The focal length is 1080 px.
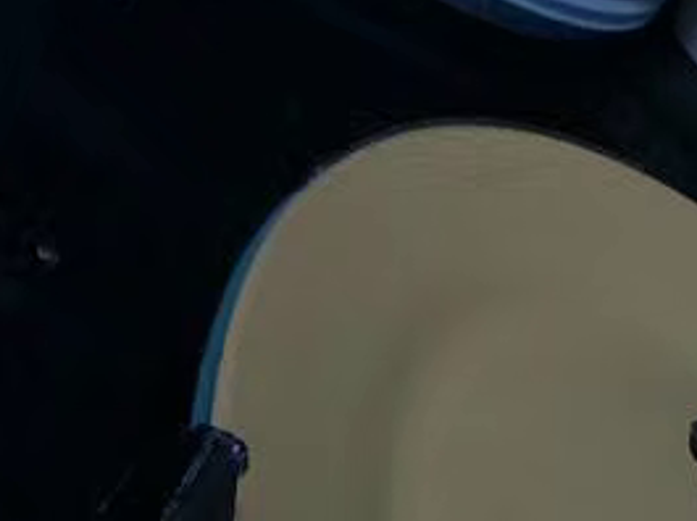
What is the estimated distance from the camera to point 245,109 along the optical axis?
24.5 centimetres

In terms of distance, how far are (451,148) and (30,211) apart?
0.087 m

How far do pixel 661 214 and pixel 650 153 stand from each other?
0.326ft

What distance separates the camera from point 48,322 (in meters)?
0.179

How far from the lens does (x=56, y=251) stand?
0.189 meters

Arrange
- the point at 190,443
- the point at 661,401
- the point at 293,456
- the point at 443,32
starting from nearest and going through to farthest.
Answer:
the point at 190,443
the point at 293,456
the point at 661,401
the point at 443,32

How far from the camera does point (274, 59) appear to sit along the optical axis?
0.869 ft

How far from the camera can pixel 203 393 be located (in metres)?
0.159

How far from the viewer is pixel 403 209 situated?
0.684 ft

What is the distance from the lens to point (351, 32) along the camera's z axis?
292mm

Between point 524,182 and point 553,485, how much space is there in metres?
0.077

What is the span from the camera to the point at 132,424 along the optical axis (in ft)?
0.565

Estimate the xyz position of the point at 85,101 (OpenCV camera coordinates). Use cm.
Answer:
(-5.3, -3.2, 21.8)

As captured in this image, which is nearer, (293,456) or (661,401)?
(293,456)

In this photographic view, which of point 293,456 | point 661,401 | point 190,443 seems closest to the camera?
point 190,443

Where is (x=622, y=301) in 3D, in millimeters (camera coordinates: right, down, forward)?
(59, 9, 228)

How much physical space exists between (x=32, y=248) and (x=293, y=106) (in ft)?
0.285

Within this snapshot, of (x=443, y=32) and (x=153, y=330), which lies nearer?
(x=153, y=330)

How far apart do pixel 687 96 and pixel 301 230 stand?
0.807ft

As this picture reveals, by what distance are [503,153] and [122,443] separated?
0.364ft

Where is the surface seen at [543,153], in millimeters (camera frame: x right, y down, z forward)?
(44, -24, 241)

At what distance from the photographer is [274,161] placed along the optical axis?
23.7 centimetres

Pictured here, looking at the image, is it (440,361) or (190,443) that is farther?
(440,361)
